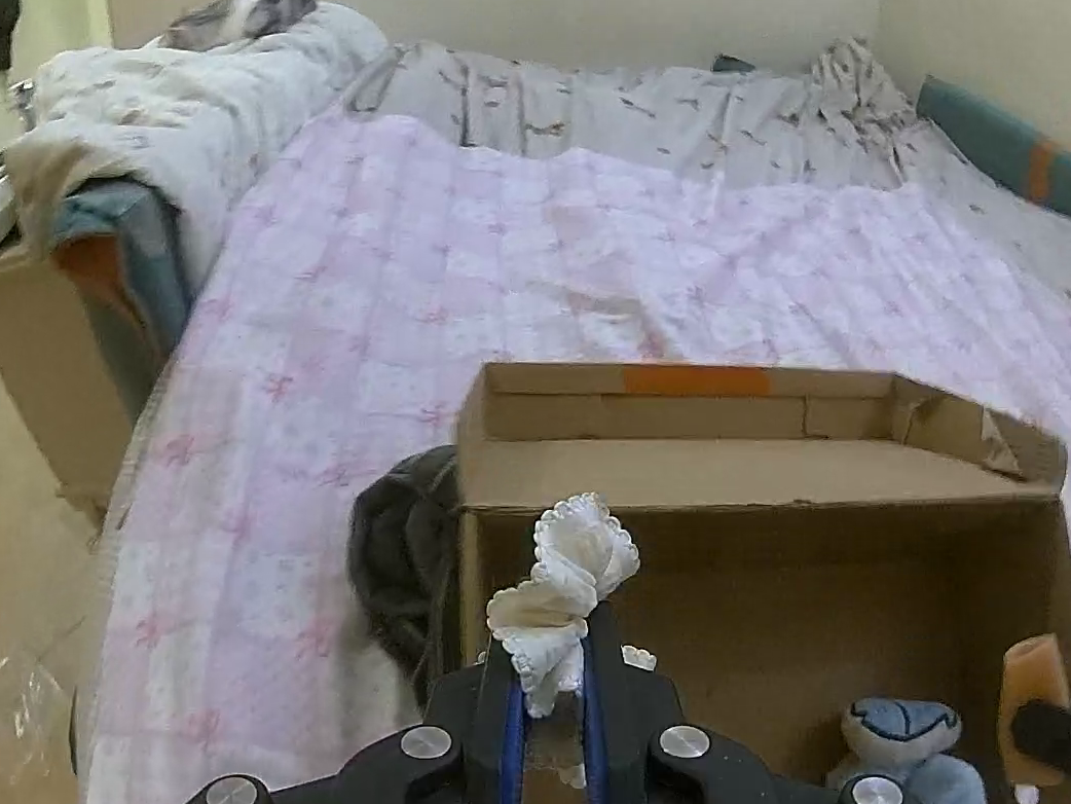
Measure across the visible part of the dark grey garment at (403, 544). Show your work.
True size ≈ 12.1 cm
Edges: (403, 460), (405, 681)
Size in the image = √((405 - 403)² + (681 - 460)²) = 221 px
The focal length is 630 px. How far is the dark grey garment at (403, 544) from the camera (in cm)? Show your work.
Distance = focal length × true size / size in the image = 630 × 12.1 / 221 = 34.5 cm
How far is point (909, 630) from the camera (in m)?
0.307
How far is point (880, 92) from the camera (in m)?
1.237
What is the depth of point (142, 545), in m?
0.353
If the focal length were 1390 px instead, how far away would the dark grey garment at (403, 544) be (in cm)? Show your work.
Distance = focal length × true size / size in the image = 1390 × 12.1 / 221 = 76.1 cm
